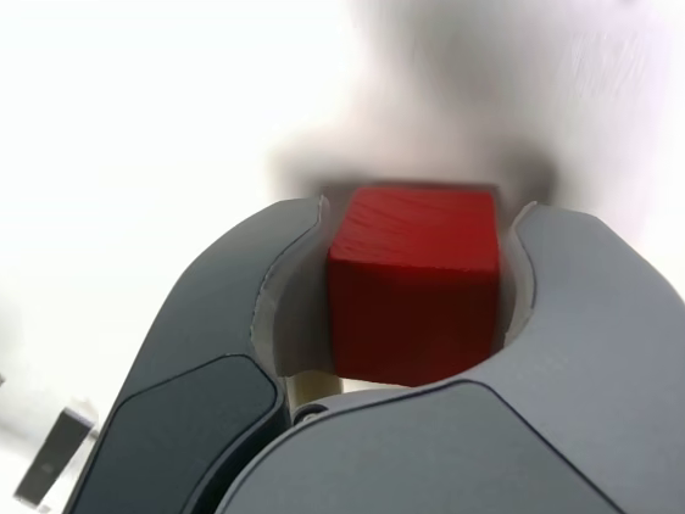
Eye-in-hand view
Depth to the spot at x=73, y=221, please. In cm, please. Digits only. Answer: 19.3
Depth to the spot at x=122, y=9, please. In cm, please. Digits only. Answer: 14.1
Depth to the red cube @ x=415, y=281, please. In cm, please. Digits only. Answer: 11.2
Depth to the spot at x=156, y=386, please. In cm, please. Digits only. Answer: 7.1
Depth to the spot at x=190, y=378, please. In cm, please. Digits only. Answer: 7.2
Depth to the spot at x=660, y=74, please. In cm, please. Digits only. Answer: 12.5
